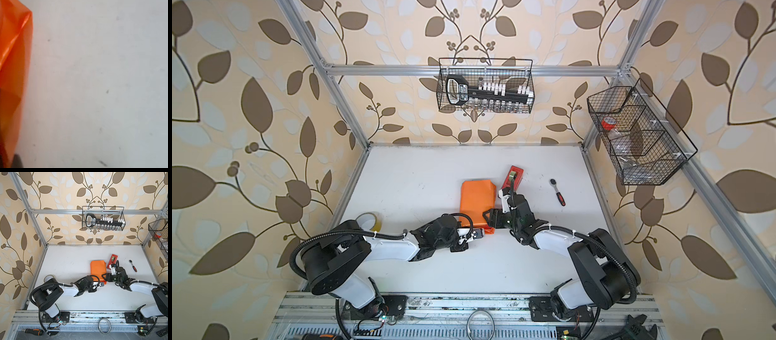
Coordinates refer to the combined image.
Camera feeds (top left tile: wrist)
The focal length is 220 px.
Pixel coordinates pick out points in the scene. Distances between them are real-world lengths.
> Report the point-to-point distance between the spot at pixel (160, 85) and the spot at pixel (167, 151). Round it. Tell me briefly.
Approximately 1 inch.
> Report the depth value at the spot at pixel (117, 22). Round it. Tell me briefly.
Depth: 5 inches.
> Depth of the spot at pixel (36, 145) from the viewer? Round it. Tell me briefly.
Depth: 5 inches.
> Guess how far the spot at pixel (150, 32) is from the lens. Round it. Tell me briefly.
Around 5 inches.
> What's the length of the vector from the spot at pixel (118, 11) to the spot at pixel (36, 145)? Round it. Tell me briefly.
Straight line: 3 inches.
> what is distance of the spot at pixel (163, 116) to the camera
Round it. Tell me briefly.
The camera is 5 inches from the spot at pixel (163, 116).
